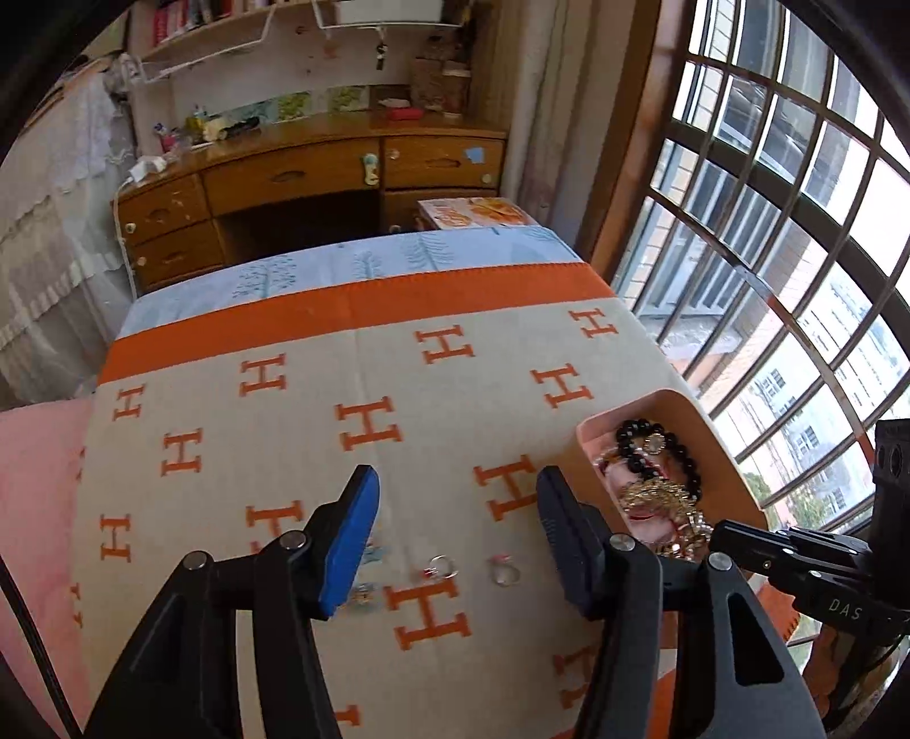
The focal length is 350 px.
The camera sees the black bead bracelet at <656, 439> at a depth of 27 centimetres.
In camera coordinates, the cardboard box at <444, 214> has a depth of 72 centimetres.
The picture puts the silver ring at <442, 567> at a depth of 21 centimetres.
